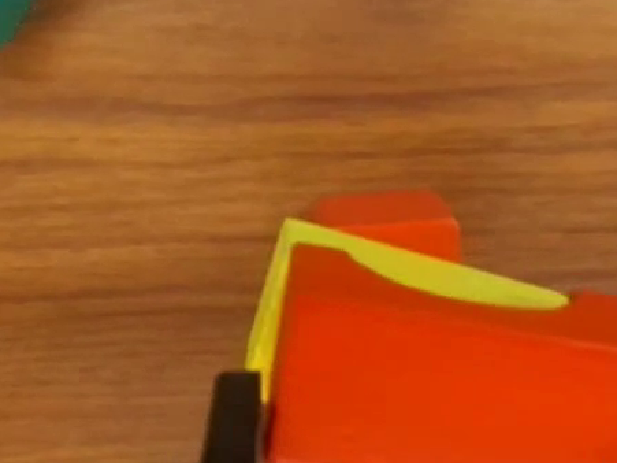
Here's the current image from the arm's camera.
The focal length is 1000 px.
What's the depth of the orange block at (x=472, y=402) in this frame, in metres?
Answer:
Roughly 0.148 metres.
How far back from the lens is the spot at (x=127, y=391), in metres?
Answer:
Roughly 0.245 metres.
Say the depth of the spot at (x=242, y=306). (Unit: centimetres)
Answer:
Roughly 23.9 centimetres.
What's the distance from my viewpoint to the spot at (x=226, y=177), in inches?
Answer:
Roughly 9.1 inches.
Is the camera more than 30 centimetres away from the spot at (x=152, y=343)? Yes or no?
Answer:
No.
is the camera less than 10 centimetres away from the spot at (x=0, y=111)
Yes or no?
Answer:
No.
